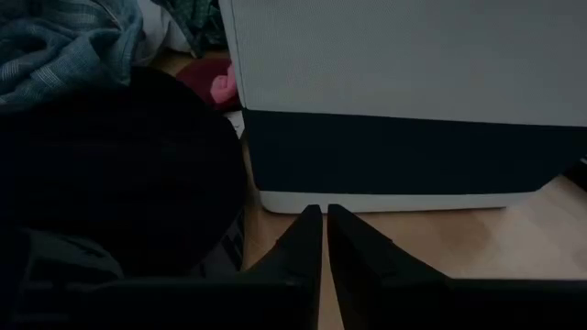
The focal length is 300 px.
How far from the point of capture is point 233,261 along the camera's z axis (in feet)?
0.566

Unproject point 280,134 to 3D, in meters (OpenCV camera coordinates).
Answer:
(-0.008, -0.016, 0.154)

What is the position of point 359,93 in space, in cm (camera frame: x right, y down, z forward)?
(3.0, -3.4, 13.8)

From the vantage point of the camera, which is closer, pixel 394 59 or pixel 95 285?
pixel 95 285

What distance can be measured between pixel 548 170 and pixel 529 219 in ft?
0.192

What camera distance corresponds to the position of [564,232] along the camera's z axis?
0.232m

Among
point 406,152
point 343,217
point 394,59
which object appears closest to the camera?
point 343,217

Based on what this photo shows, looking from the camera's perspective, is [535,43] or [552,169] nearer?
[535,43]

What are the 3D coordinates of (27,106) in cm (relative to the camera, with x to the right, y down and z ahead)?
(-17.8, -3.9, 19.5)

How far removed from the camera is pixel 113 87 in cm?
22.0

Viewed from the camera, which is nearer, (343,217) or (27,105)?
(343,217)

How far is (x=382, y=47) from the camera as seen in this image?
0.122m

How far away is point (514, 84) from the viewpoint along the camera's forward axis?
0.143 m

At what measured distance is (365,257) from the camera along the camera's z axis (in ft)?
0.218

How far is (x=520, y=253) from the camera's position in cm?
21.4

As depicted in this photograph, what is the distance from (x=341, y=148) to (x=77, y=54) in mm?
187

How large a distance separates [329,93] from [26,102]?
7.89 inches

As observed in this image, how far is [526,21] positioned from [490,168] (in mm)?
101

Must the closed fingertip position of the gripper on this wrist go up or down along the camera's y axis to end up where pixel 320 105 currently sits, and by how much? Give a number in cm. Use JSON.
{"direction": "up", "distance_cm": 4.7}

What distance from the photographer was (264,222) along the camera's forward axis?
0.214 m

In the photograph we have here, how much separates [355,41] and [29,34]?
207mm

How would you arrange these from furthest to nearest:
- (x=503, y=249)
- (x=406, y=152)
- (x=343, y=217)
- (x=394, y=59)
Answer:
(x=503, y=249), (x=406, y=152), (x=394, y=59), (x=343, y=217)

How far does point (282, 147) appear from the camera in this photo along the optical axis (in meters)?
0.161

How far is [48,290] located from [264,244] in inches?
4.91

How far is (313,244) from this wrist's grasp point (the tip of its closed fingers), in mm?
36

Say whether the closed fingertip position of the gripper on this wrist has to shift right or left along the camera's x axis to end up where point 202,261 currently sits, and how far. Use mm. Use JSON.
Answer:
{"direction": "left", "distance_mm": 58}

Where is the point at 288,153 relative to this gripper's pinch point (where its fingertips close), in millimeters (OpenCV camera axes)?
(-15, -26, 56)
